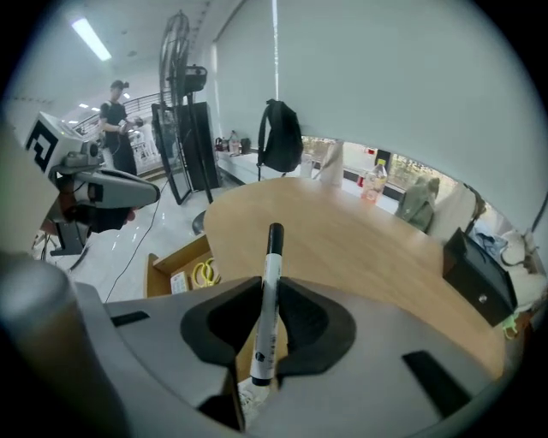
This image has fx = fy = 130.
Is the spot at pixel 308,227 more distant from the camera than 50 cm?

No

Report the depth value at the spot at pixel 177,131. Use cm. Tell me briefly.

Around 110.3 cm.

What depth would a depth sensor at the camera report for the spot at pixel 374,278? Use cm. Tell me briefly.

I'd estimate 18.5 cm.

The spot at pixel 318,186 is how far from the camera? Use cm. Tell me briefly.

The depth is 51.1 cm.

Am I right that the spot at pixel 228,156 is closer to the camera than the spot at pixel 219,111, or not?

Yes

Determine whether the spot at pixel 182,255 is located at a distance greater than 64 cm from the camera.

No

